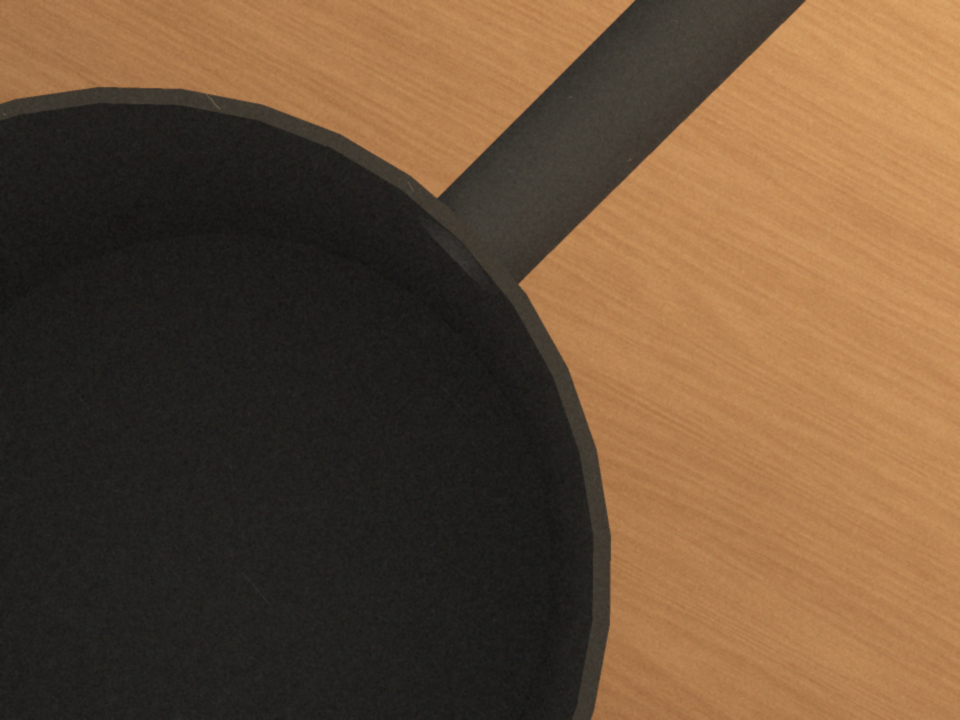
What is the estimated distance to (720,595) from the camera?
0.33 meters

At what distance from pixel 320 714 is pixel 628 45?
170 millimetres

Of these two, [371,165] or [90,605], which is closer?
[371,165]

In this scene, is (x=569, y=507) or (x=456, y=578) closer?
(x=569, y=507)

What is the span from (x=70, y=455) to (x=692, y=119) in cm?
17.1

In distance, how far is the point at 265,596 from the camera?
32.7 centimetres

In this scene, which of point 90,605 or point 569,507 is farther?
point 90,605

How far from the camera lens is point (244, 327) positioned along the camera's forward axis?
13.24 inches

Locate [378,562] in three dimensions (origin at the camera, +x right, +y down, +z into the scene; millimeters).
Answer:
(-24, 47, 329)

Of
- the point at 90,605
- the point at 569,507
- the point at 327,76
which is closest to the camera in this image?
the point at 569,507

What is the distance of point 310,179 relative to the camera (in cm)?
27.6

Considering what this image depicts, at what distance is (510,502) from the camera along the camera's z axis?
331 millimetres

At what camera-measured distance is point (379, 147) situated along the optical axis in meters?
0.35

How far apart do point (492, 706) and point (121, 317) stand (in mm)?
127

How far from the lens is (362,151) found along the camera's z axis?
0.815ft

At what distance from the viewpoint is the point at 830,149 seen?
1.138ft

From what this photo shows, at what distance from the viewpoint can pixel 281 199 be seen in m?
0.30

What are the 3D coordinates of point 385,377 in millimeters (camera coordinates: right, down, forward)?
(-23, 4, 335)

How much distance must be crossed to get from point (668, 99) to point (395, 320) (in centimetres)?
11.2

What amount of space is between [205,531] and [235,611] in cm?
2.0

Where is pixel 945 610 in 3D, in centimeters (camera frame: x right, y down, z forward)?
(11.0, 5.9, 33.1)

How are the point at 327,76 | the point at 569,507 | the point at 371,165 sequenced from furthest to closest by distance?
the point at 327,76, the point at 569,507, the point at 371,165

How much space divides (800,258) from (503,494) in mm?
93
